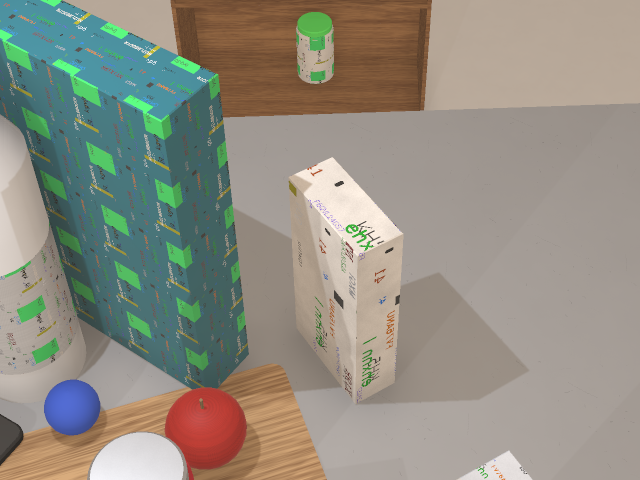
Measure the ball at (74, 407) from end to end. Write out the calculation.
Actual size ~ 4.1 cm
Edges: (44, 407), (99, 407)
Size in pixels = 99 - 44 = 55 px
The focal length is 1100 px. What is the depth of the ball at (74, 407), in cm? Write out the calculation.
Depth = focal length * actual size / size in pixels = 1100 * 4.1 / 55 = 82.0 cm
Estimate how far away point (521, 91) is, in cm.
254.8
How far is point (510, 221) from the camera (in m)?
1.01
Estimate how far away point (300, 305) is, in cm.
89.7
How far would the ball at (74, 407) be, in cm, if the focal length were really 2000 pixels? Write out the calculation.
Depth = focal length * actual size / size in pixels = 2000 * 4.1 / 55 = 149.1 cm
